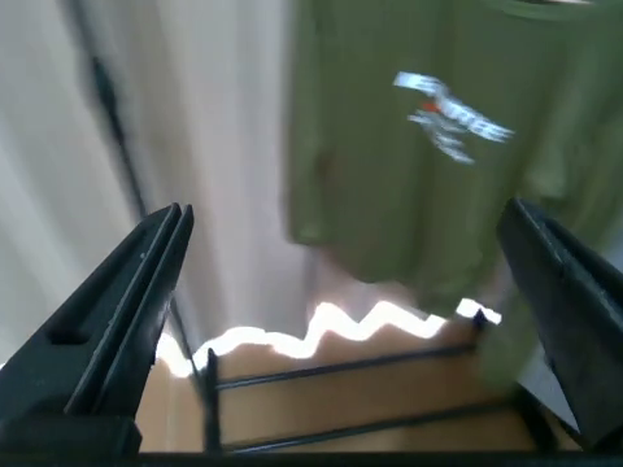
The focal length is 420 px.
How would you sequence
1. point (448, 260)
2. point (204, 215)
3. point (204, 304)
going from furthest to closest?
point (204, 304) → point (204, 215) → point (448, 260)

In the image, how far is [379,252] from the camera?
73.2cm

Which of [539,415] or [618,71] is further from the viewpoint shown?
[539,415]

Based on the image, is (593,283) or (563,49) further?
(563,49)

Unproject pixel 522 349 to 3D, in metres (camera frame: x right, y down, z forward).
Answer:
(0.327, 0.180, 0.653)

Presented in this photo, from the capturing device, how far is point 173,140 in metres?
0.715

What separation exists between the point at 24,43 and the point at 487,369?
2.845ft

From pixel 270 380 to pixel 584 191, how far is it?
0.857m

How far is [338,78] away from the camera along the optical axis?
0.582 m

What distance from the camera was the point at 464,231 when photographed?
1.940ft

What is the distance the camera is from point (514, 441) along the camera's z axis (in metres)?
0.974

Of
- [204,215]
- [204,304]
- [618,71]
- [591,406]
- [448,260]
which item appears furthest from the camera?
[204,304]

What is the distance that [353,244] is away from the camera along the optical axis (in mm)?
753

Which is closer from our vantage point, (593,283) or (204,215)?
(593,283)

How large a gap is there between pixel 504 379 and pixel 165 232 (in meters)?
0.741

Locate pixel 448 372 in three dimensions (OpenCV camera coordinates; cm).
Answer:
(35.4, 36.0, 109.2)

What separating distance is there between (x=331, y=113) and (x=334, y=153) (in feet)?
0.218

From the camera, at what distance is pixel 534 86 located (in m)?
0.439

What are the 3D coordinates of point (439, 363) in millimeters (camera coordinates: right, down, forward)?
(336, 342, 1111)

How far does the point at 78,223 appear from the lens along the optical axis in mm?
773

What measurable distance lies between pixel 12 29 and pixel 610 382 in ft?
2.350

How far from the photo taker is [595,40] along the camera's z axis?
38.8cm

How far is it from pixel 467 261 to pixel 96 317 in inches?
23.26
